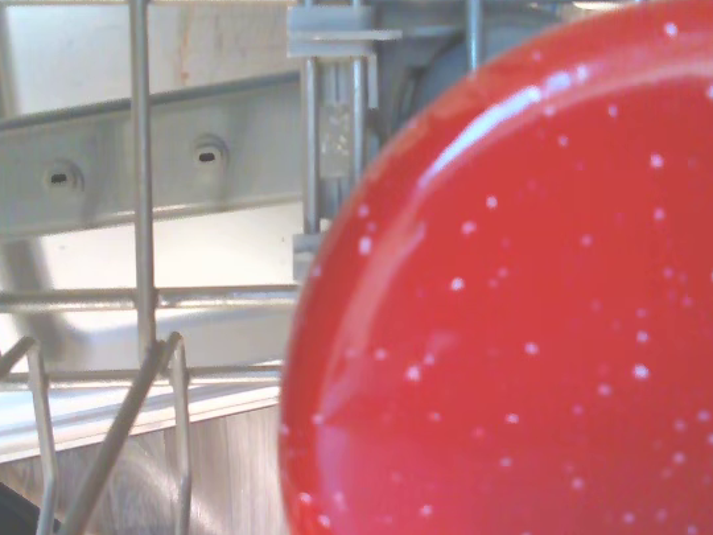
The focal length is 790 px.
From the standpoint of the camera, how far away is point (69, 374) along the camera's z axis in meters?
0.185

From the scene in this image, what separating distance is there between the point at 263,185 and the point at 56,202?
0.163 feet

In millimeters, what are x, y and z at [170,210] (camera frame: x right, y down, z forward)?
(-45, -14, 194)

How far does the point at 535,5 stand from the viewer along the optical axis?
16.1cm

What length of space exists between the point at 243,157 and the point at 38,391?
0.233 feet

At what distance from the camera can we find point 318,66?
153 mm

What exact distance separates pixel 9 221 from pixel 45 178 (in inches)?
0.57

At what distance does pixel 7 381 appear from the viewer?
0.544ft

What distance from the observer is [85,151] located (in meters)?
0.188

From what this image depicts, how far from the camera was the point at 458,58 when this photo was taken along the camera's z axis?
16.1 cm

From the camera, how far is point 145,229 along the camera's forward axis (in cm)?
15.2

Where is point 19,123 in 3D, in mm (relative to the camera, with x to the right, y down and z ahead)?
(-79, -34, 189)

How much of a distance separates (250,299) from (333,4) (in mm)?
59

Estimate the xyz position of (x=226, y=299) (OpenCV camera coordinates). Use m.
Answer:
(-0.025, 0.006, 0.152)

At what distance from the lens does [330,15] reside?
14.7cm

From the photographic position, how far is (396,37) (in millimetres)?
147

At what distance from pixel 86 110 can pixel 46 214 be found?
27mm
